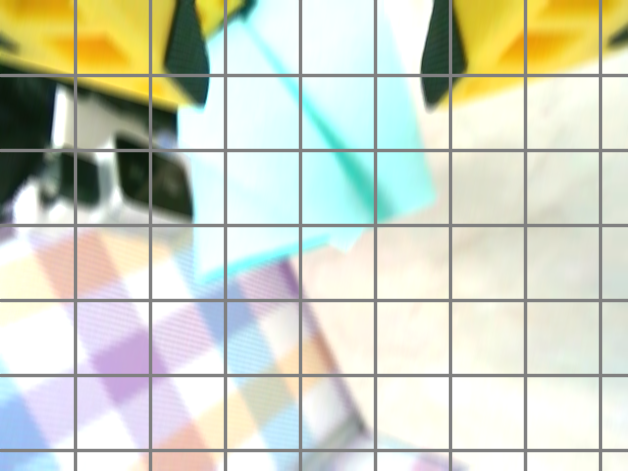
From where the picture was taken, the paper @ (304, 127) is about thirteen centimetres away.
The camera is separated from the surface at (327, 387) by seventy-nine centimetres.
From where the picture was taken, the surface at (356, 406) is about seventy-three centimetres away.
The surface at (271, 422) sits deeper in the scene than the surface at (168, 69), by sixty-five centimetres.
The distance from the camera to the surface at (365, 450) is seventy-two centimetres.
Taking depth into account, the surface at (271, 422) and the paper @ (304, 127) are seventy-one centimetres apart.
